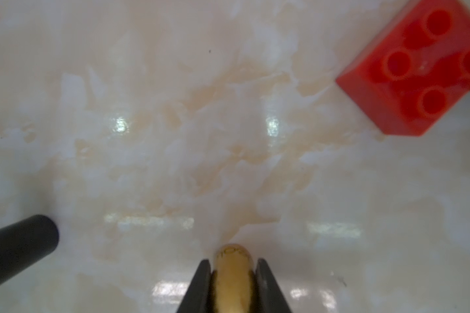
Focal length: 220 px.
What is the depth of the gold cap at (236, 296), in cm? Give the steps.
Physical span ≈ 1.5 cm
Endpoints: (212, 296), (255, 296)
Span in pixels = 255 - 212 = 43 px
Distance from the camera = focal length × physical span / span in pixels = 220 × 1.5 / 43 = 7.7 cm
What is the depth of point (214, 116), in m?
0.100
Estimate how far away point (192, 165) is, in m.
0.103
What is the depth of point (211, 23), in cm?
9.8
